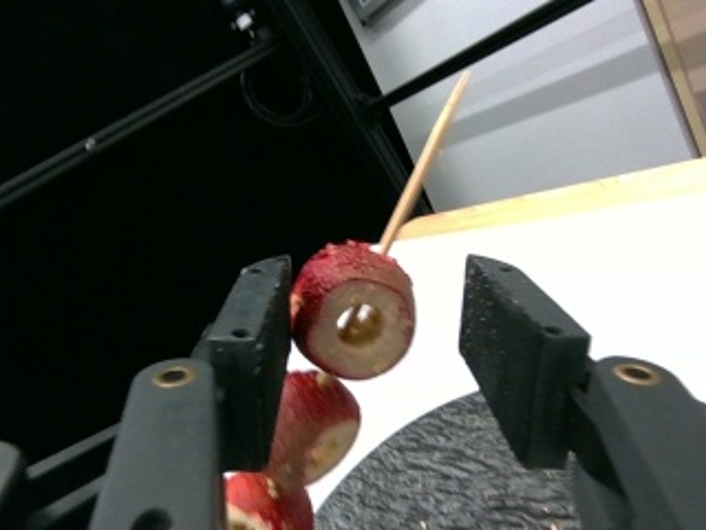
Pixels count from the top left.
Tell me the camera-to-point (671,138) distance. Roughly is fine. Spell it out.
One hundred twenty-nine centimetres.

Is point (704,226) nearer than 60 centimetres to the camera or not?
Yep.

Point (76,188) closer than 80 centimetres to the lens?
Nope.

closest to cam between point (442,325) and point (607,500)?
Point (607,500).

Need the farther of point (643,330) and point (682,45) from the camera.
Point (682,45).

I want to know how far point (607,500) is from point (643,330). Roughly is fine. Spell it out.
Twenty-two centimetres.

